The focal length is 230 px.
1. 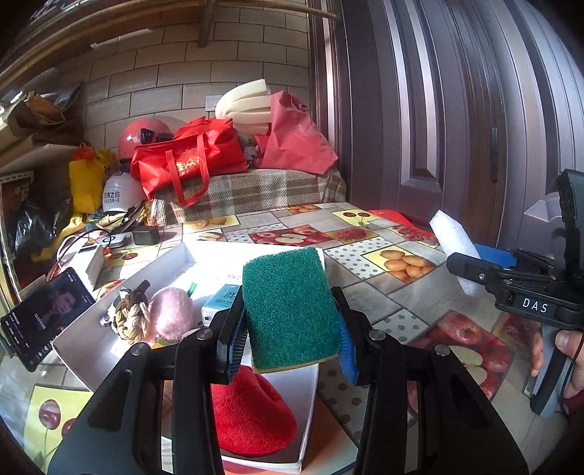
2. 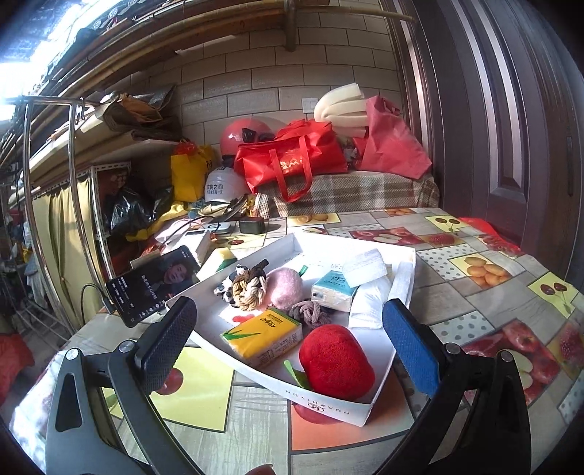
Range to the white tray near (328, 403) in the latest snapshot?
Depth: 4.9 in.
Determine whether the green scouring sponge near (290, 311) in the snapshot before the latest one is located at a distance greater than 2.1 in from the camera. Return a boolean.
true
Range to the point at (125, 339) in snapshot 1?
Around 6.2 in.
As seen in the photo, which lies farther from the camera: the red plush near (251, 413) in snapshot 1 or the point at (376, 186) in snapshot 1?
The point at (376, 186) in snapshot 1 is deeper.
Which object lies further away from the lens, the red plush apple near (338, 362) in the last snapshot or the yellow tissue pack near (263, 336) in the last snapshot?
That would be the yellow tissue pack.
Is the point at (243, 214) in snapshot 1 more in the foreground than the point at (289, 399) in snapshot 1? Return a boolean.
false
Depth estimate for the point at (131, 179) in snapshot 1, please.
The camera is 27.2 in from the point at (131, 179) in snapshot 1.
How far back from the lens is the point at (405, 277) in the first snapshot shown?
The depth is 13.1 in.
